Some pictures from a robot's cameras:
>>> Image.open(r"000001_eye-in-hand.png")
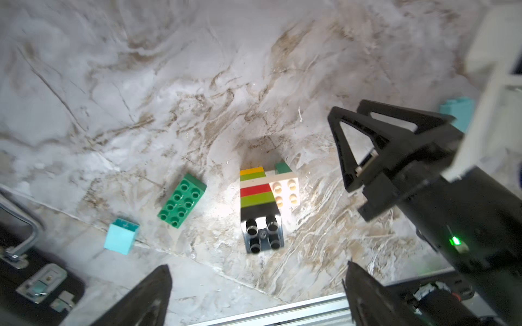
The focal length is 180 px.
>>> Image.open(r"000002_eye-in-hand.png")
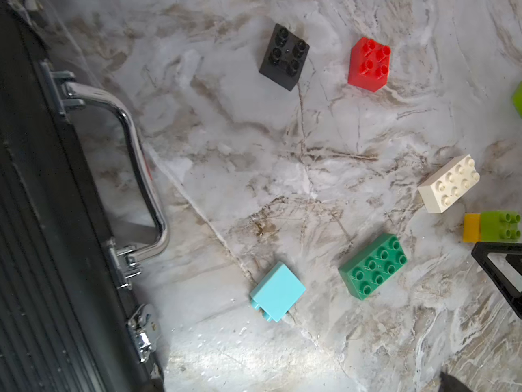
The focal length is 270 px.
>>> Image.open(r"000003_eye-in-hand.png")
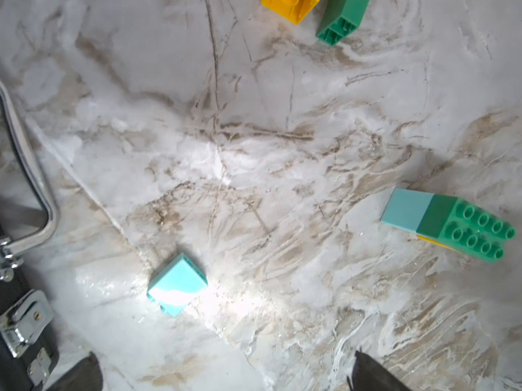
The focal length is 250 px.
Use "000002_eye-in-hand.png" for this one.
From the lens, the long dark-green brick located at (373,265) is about 10.3 inches away.
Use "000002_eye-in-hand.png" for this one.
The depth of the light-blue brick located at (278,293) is 9.3 inches.
